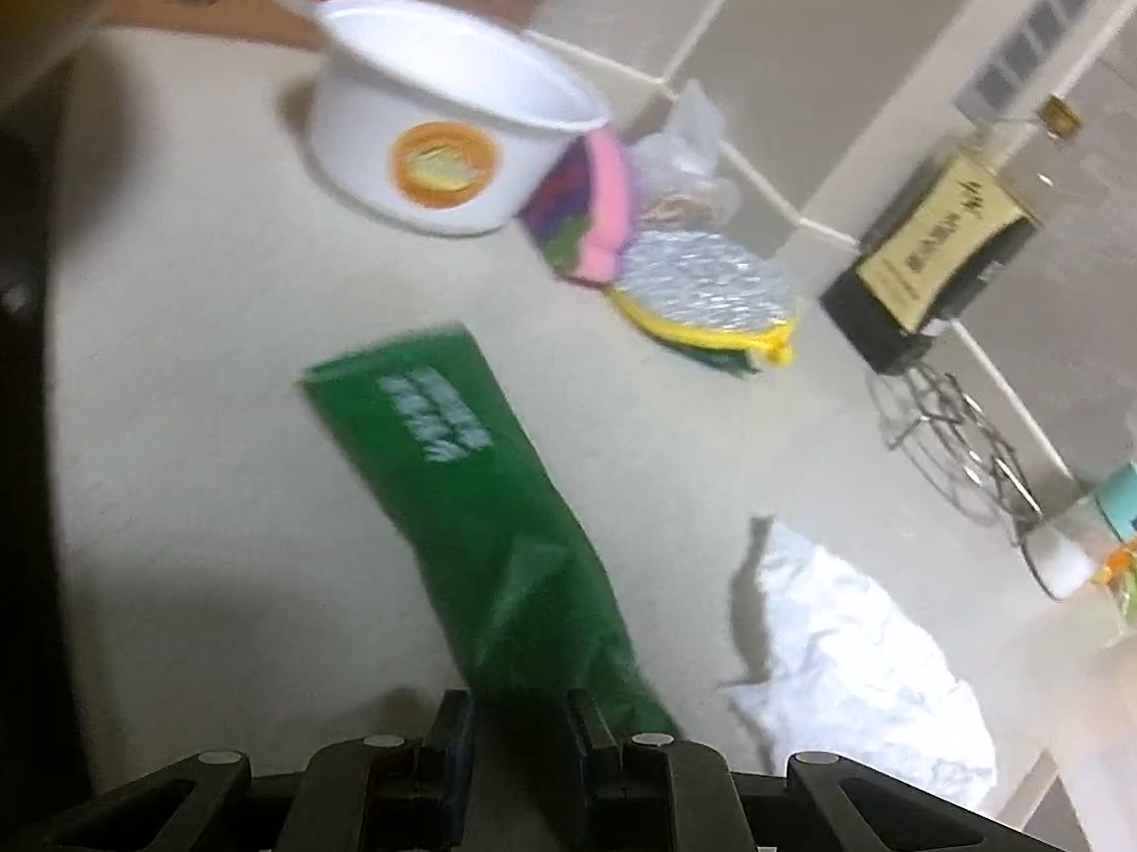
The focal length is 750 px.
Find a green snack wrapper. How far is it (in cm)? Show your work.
Pixel: (480, 507)
Opposite edges: (425, 588), (569, 507)
Apparent span = sqrt((569 - 425)^2 + (588 - 507)^2) = 165 px
Physical span ≈ 4.7 cm
Depth = focal length * physical span / apparent span = 750 * 4.7 / 165 = 21.4 cm
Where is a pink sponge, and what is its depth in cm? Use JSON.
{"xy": [601, 206], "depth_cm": 34.0}
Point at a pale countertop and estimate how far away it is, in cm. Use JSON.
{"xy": [189, 346], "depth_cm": 22.8}
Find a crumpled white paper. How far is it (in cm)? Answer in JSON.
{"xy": [862, 667], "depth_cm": 29.6}
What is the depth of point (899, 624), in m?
0.329
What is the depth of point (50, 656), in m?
0.148
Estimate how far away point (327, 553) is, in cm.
20.8
